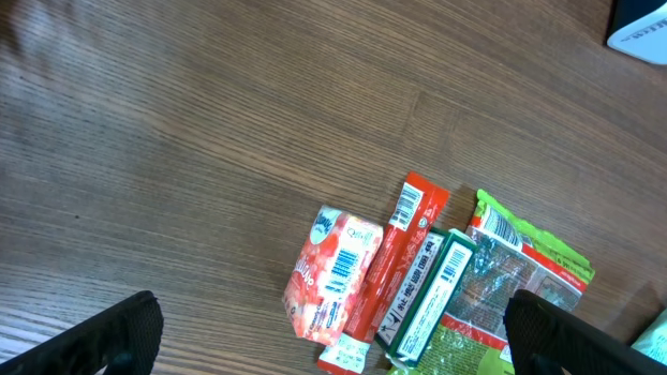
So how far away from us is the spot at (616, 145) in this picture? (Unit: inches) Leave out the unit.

12.3

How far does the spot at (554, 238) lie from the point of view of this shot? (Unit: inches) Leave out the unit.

11.5

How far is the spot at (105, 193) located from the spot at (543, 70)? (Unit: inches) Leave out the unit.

13.2

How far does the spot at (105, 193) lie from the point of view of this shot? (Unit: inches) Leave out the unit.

8.1

